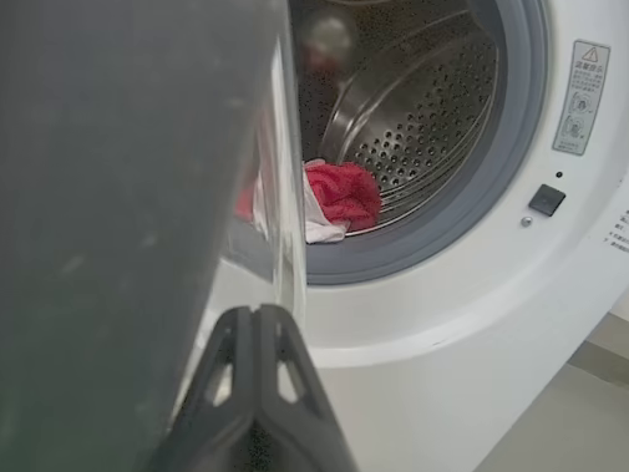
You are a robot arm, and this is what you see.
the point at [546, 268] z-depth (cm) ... 51.4
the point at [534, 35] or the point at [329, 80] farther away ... point at [329, 80]
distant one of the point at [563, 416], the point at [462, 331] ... point at [563, 416]
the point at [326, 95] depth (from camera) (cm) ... 79.4
